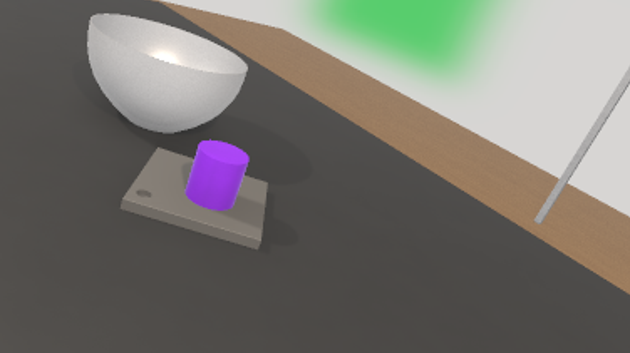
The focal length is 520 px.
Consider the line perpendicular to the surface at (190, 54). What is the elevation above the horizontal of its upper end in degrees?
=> approx. 10 degrees
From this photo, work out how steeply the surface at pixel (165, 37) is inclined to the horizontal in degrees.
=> approx. 85 degrees
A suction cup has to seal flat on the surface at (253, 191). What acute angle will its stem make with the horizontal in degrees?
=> approx. 90 degrees
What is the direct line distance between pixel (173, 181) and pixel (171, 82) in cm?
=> approx. 10 cm
